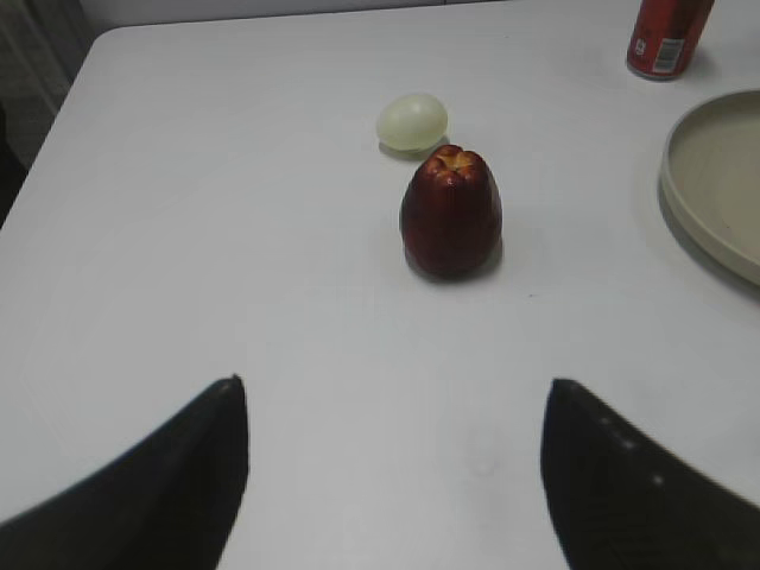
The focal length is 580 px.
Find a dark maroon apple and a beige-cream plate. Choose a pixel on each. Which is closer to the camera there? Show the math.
Dark maroon apple: pixel (453, 204), depth: about 37.1 cm
Beige-cream plate: pixel (710, 160), depth: about 47.0 cm
Compare the depths: 37.1 < 47.0
Answer: dark maroon apple
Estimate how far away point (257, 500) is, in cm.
32.3
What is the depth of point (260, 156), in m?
0.511
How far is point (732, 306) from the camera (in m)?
0.389
